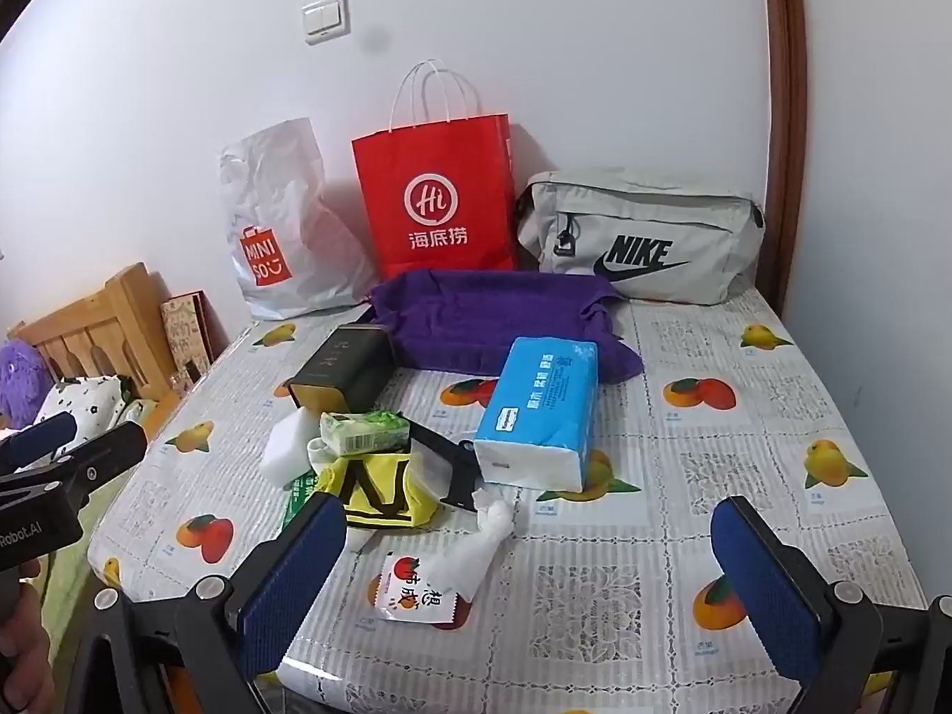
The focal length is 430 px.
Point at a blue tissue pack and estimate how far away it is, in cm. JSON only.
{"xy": [533, 435], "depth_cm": 34.4}
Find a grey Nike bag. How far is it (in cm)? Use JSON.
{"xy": [661, 236], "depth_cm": 57.8}
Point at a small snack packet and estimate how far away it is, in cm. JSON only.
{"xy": [405, 596], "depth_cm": 28.2}
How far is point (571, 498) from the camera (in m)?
0.36
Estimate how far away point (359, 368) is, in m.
0.44
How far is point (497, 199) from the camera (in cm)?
61.5
